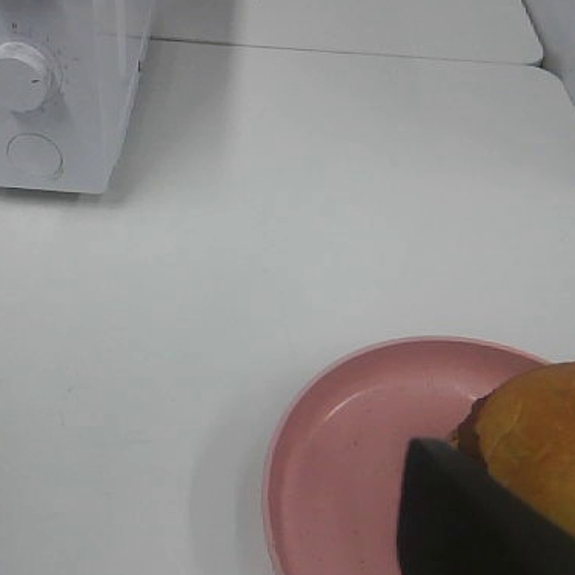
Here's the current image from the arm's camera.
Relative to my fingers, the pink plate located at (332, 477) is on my right.
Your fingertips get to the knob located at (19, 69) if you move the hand ten centimetres left, three centimetres up and thirty-six centimetres forward.
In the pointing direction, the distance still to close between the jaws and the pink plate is twenty-two centimetres.
